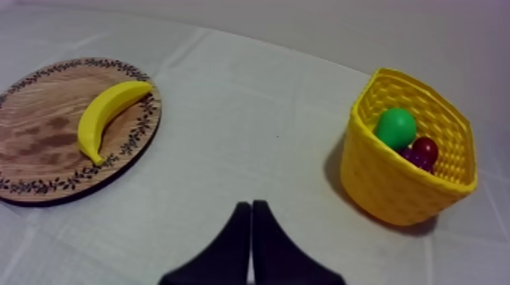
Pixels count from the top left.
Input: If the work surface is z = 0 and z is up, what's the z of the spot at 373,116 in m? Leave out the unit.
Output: 0.028
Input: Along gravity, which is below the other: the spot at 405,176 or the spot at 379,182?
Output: spot at 379,182
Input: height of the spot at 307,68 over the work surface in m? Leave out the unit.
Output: 0.000
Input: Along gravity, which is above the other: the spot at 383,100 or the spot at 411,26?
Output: spot at 411,26
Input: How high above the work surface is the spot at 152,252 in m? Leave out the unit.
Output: 0.000
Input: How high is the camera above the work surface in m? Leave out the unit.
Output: 0.271
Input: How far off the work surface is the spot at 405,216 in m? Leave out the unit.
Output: 0.029
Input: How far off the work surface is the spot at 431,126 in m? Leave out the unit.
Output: 0.050
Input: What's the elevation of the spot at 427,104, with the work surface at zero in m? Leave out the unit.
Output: 0.077
